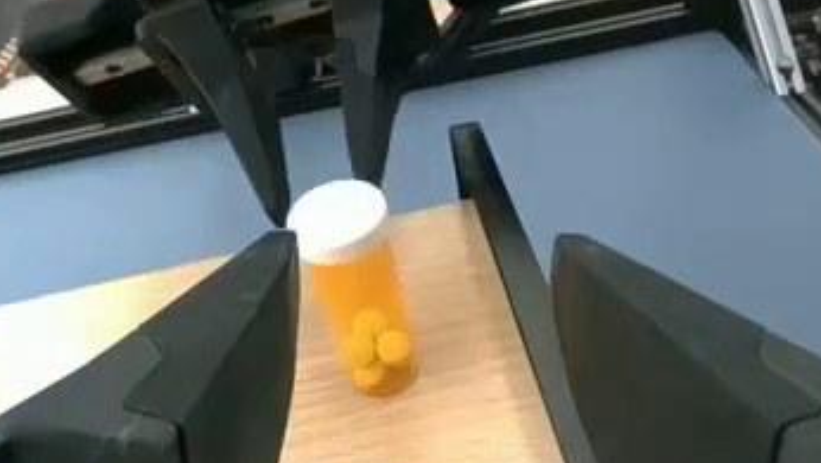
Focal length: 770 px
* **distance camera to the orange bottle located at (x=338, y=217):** 0.210 m
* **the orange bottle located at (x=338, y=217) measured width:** 0.023 m
